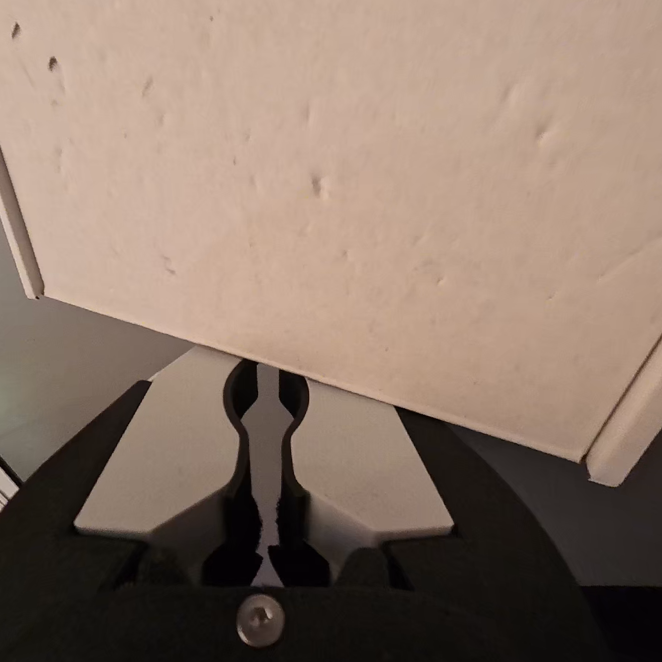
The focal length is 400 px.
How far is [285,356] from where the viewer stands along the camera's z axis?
0.095m

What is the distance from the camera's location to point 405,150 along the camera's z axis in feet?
0.220

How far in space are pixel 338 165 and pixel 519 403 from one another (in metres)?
0.055

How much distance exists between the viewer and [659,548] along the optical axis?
148mm

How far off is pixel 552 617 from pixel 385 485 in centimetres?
2.7

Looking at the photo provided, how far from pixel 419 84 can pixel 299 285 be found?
39 millimetres

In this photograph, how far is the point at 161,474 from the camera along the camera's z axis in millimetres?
68

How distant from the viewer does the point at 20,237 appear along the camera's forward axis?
0.339 feet

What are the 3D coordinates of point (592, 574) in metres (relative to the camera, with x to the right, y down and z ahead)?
(0.094, 0.090, 0.163)

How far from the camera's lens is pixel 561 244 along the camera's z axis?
0.067 meters

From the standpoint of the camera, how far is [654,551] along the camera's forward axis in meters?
0.149

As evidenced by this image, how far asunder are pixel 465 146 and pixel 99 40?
69 millimetres

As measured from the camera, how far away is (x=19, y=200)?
98 mm

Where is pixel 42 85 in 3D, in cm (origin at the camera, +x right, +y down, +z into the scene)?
(-6.3, -5.3, 8.0)

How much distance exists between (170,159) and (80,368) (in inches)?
7.52

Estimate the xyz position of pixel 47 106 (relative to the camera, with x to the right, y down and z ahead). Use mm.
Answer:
(-63, -50, 81)

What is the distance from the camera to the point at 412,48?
6.0cm
